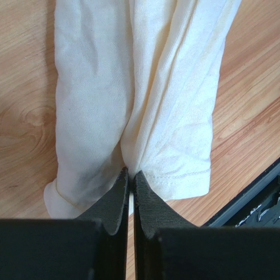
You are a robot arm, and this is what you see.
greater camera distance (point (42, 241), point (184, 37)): point (184, 37)
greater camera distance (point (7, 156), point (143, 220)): point (7, 156)
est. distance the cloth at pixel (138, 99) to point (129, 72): 1.5 cm
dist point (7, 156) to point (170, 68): 9.5 cm
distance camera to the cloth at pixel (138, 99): 13.3 cm
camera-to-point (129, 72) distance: 13.0 cm
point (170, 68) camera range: 13.4 cm
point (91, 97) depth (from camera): 12.7 cm
